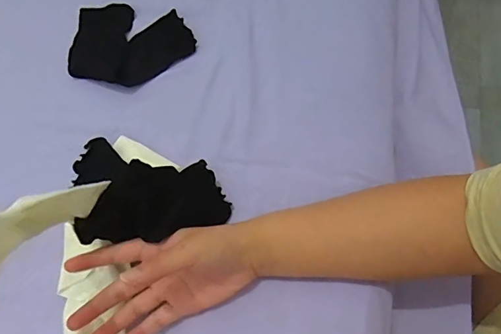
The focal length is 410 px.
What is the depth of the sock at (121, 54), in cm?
47.2
